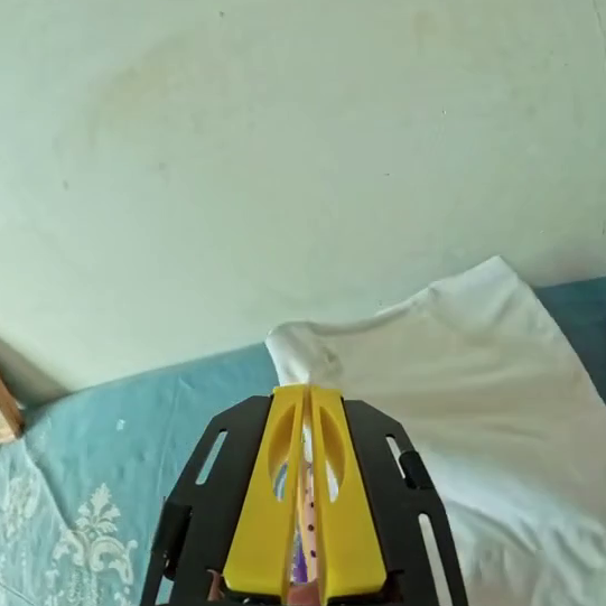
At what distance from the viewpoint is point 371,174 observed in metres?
0.452

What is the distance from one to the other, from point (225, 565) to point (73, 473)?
29.69 inches

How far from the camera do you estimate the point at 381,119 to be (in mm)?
407

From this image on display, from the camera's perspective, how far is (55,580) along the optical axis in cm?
30.6

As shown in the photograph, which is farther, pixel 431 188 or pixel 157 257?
pixel 157 257

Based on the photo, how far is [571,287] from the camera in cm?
48.5

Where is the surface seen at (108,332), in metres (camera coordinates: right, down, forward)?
(-0.458, 0.043, 0.660)

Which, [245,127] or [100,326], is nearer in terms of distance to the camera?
[245,127]

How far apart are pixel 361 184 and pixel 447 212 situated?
0.461ft

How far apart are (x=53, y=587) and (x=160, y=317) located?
598 mm

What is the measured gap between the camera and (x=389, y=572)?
4.7 cm

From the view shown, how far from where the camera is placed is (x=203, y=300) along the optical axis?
60.0 cm

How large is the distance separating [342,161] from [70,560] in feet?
2.692

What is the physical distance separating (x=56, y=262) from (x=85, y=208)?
0.528 feet

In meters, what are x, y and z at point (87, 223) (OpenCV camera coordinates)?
(-0.393, -0.174, 0.513)

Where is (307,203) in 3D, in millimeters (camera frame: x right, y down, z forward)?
(7, -155, 486)

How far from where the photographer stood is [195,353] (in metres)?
0.677

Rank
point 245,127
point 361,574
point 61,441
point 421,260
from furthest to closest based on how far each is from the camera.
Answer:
point 61,441
point 421,260
point 245,127
point 361,574

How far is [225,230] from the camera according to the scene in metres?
0.518

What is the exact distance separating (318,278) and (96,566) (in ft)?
2.111

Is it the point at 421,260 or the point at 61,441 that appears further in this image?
the point at 61,441

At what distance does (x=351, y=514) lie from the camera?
61mm

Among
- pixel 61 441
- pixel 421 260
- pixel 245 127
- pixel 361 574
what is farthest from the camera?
pixel 61 441
